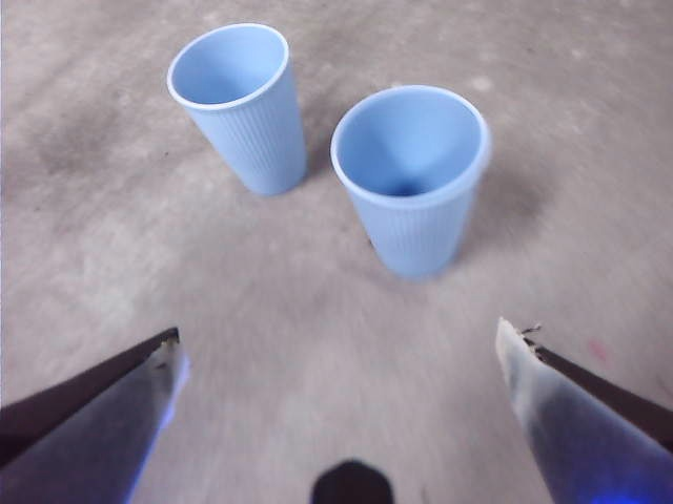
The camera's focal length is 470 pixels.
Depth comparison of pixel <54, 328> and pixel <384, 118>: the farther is pixel <54, 328>.
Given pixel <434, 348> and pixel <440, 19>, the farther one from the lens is pixel <440, 19>.
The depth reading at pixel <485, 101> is 397 millimeters.
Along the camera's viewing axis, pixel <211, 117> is 301 millimeters out.
